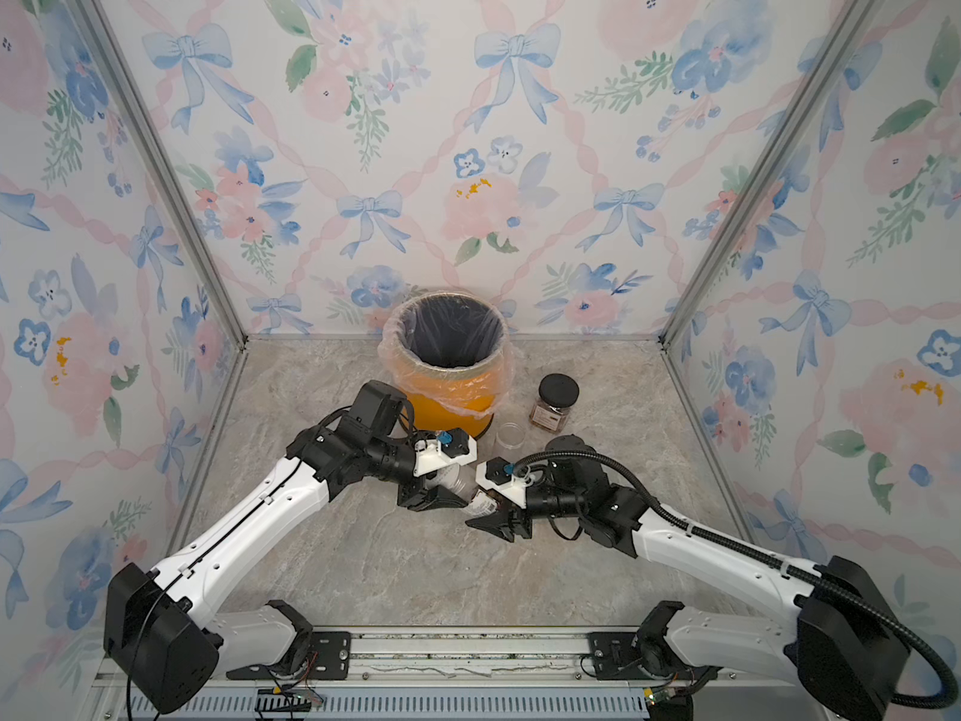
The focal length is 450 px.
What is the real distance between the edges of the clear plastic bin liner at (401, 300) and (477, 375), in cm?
23.7
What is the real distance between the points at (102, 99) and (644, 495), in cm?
104.2
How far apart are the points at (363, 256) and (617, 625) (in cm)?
92.6
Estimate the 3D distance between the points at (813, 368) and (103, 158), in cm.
128.8
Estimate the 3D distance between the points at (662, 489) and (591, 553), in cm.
22.5
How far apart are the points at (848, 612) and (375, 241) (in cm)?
99.0
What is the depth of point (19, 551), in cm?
59.4
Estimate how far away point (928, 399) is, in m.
0.607
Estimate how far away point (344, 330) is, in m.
1.242
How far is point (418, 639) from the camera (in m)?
0.786
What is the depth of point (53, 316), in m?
0.633
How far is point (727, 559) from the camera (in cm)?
49.5
